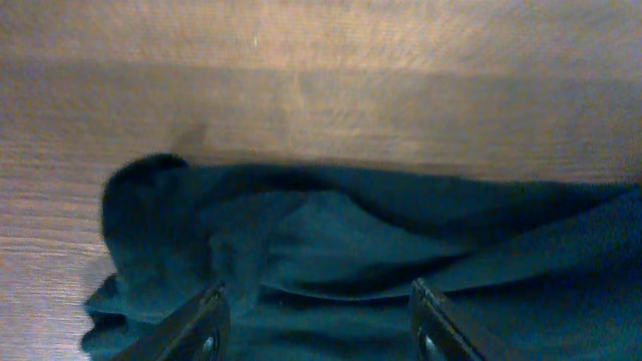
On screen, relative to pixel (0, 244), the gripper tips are lower.
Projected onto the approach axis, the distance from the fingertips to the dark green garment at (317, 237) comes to 62 millimetres.
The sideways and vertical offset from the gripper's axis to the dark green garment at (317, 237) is 1 millimetre to the left and 23 millimetres down.
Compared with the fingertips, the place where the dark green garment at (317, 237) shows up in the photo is higher.
